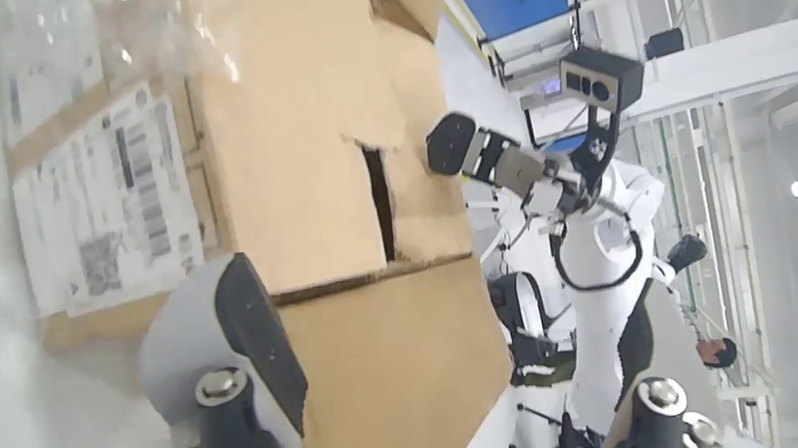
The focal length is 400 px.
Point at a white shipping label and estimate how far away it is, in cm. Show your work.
Position in the image: (106, 215)
Opposite edges: (86, 125), (125, 301)
Size in the image = √((125 - 86)² + (301 - 125)²) = 180 px
True size ≈ 8.1 cm
Depth = focal length × true size / size in the image = 400 × 8.1 / 180 = 18.0 cm
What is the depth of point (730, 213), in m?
5.935
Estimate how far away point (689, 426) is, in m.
0.079
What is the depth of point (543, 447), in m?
3.230
